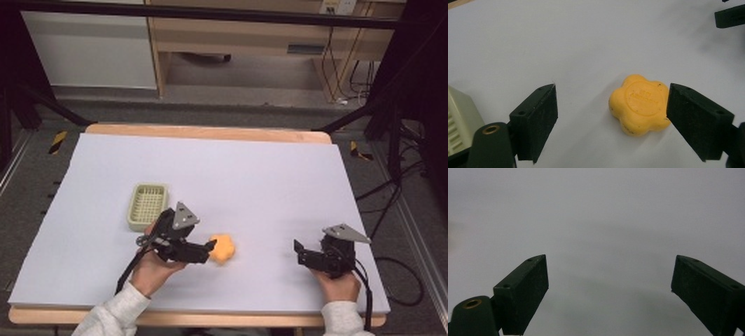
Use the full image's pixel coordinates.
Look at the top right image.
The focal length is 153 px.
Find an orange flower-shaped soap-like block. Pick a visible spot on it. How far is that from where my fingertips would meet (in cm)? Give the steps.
Where the fingertips would meet: pixel (609, 94), depth ≈ 11.4 cm
Orange flower-shaped soap-like block: pixel (640, 104), depth ≈ 14.7 cm
Forward = object depth − fingertip depth = 14.7 − 11.4 = 3.3 cm
Right of the fingertips ≈ 3.3 cm
Down from the fingertips ≈ 1.2 cm
Distance = √(forward² + right² + down²) = √(3.3² + 3.3² + 1.2²) = 4.8 cm
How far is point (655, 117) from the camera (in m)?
0.14
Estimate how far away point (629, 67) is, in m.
0.21
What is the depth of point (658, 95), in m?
0.15
